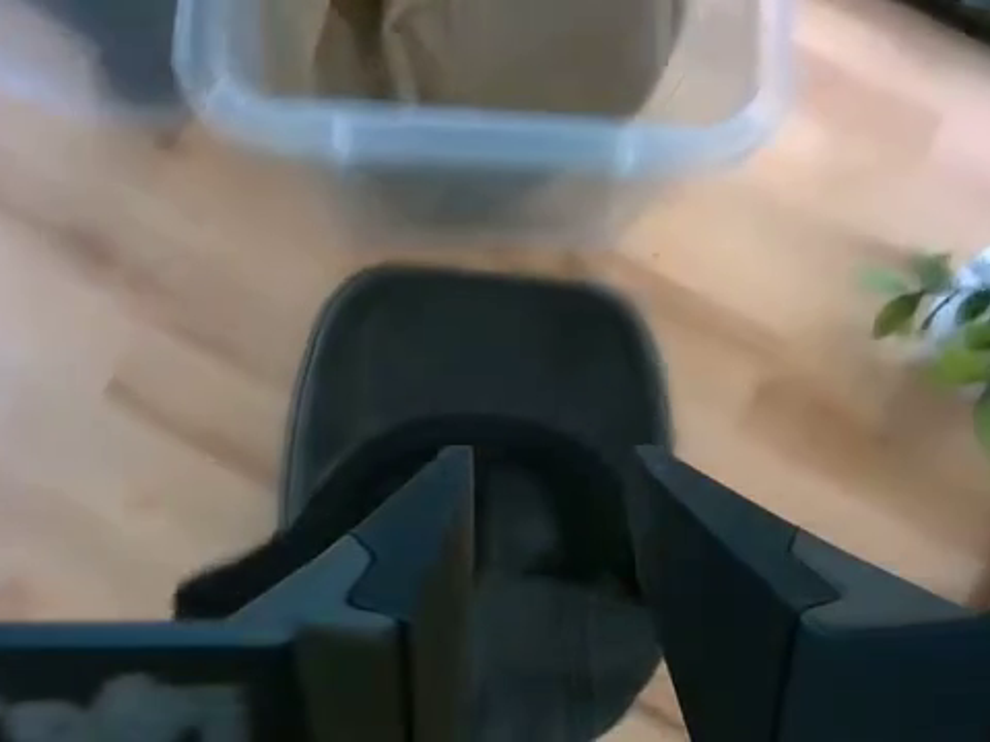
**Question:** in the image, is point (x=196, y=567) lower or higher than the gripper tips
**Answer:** lower

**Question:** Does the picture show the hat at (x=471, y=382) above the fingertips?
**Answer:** yes

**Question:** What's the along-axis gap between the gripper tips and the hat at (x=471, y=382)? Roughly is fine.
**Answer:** 18cm

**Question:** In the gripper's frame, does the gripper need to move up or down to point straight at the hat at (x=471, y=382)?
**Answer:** down

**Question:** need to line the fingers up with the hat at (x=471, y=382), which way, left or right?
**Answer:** left

